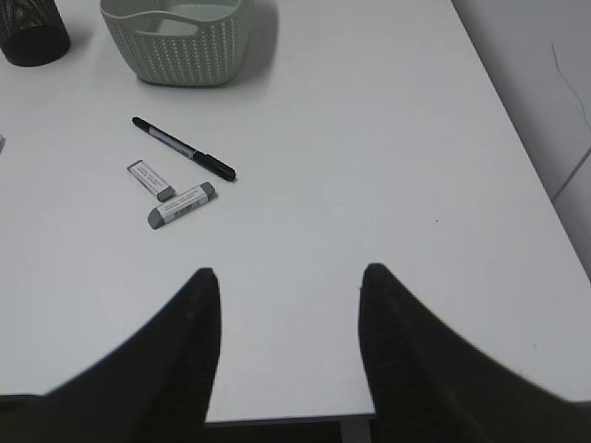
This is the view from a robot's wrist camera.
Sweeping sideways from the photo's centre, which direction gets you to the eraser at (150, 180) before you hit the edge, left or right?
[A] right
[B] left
[B]
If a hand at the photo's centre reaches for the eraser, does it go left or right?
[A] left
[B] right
[A]
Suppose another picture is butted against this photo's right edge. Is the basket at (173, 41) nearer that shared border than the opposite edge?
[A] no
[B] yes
[A]
